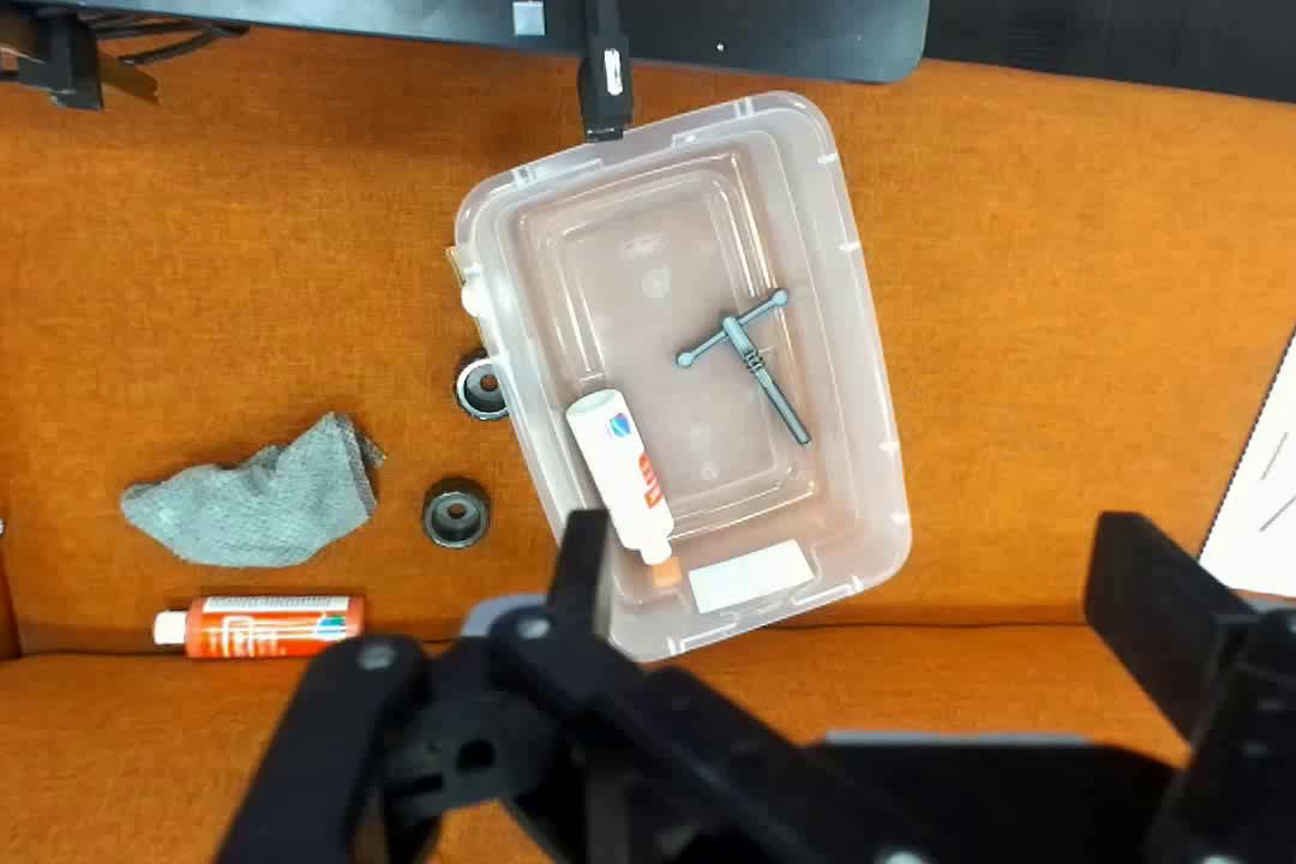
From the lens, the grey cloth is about 75.0 centimetres away.
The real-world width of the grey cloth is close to 10.0 centimetres.
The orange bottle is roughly 5.4 centimetres across.
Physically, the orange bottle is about 18.5 centimetres in length.
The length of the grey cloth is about 19.5 centimetres.
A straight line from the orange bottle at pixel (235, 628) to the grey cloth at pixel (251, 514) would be 11.7 centimetres long.
